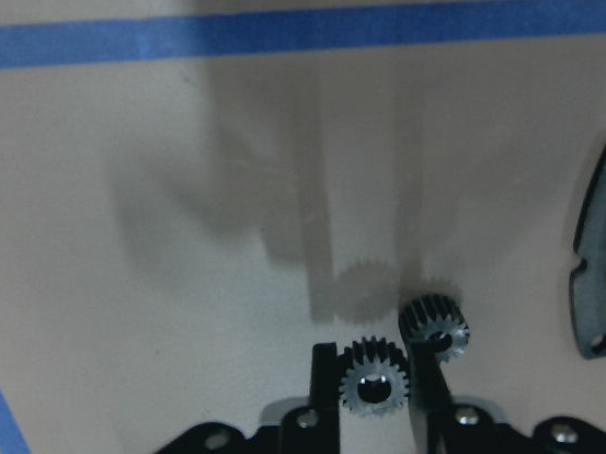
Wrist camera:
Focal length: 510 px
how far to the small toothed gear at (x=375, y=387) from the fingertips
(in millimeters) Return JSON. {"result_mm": 5}
